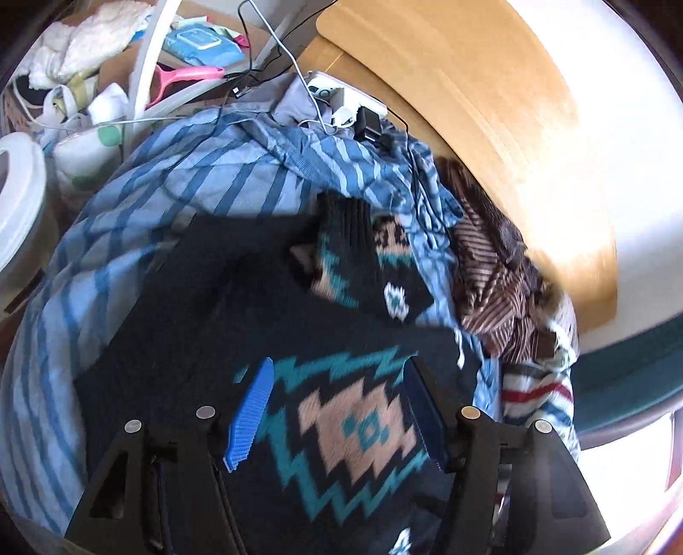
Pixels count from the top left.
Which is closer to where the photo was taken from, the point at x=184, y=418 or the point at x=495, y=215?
point at x=184, y=418

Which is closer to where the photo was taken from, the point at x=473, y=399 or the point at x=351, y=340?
point at x=351, y=340

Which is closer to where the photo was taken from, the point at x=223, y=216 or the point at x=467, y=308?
point at x=223, y=216

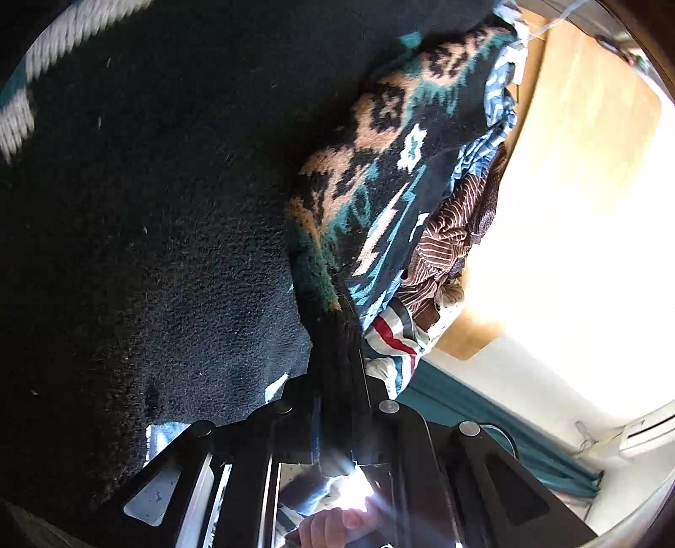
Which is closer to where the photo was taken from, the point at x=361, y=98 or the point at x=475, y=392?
point at x=361, y=98

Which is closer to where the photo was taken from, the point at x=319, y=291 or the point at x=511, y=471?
point at x=511, y=471

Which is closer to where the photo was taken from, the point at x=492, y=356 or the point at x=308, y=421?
point at x=308, y=421

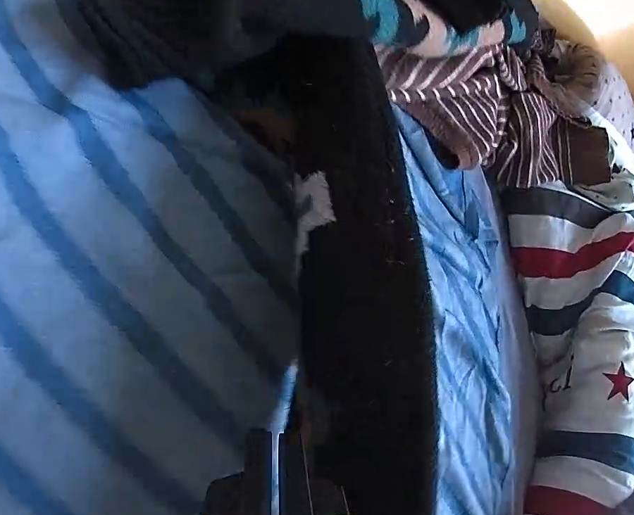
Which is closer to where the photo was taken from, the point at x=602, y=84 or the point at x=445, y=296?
point at x=445, y=296

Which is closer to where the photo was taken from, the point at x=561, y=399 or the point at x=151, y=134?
point at x=151, y=134

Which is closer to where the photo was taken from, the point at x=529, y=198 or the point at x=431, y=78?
point at x=431, y=78

